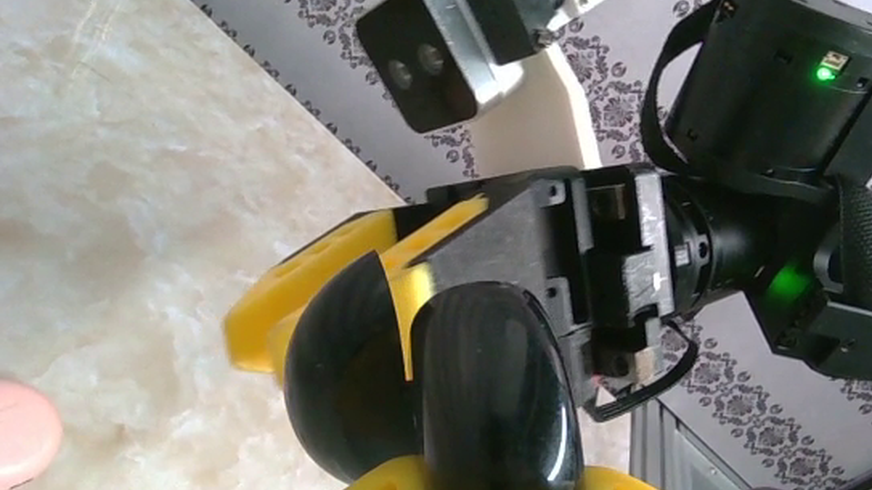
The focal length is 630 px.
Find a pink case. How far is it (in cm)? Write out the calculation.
Position in the image: (29, 421)
Edge pixels: (31, 387), (31, 479)
Size in the image = 479 − 387 = 92 px
True size ≈ 4.0 cm
Depth = focal length × true size / size in the image = 630 × 4.0 / 92 = 27.4 cm
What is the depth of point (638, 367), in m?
0.173
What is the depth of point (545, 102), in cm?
18.9
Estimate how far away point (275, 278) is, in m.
0.184
